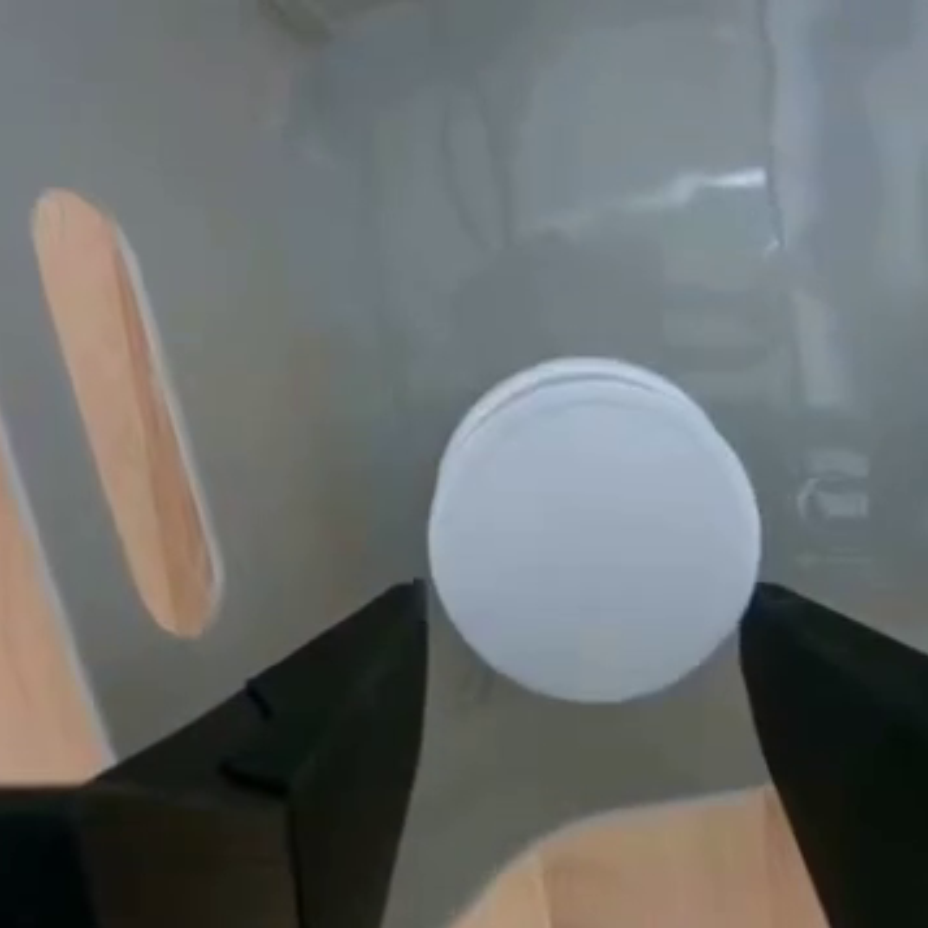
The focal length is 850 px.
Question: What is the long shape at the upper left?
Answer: It is a narrow, round-ended shape with a light wood look.

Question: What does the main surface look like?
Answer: Shiny, smooth and grey

Question: How far must the fingertips go to be at the point at [593, 531]? Use inches.
Answer: My estimate: 0.9 inches.

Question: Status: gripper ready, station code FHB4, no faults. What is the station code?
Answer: The station code is FHB4.

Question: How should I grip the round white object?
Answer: Close the fingers evenly on opposite sides of its round edge.

